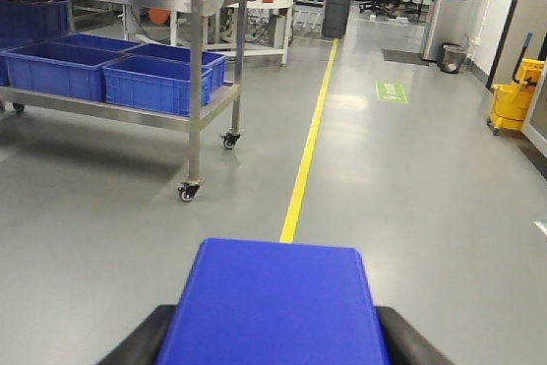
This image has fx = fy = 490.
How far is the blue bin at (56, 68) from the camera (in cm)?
223.8
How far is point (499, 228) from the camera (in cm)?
233.8
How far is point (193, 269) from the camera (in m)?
0.136
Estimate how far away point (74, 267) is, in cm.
174.2
